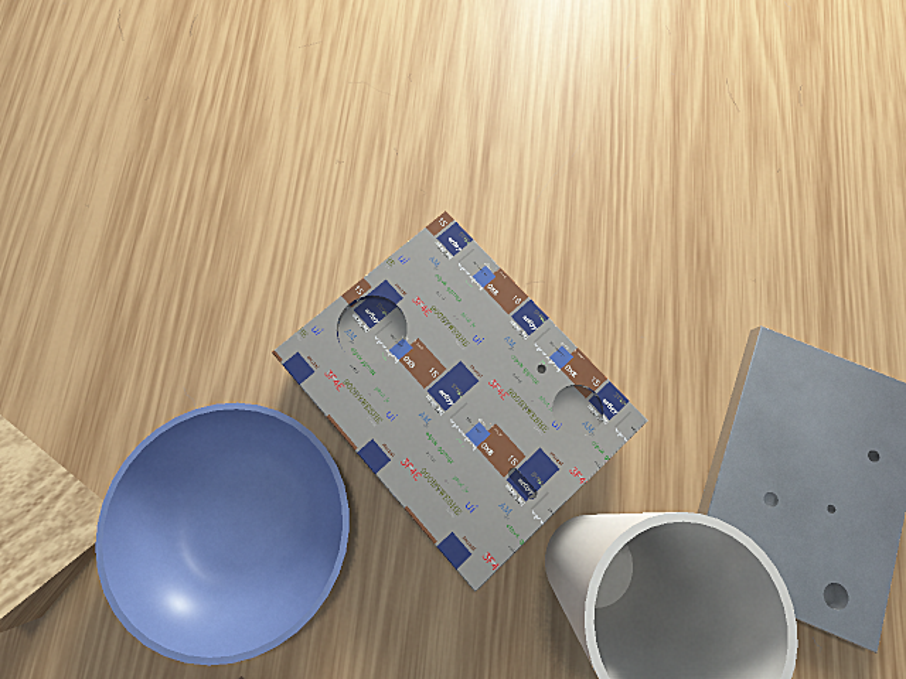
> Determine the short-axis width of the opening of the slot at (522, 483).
0.5 cm
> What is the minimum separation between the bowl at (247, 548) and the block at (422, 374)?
1.0 cm
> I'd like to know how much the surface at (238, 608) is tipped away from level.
38 degrees
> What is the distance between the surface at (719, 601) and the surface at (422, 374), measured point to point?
15.1 cm
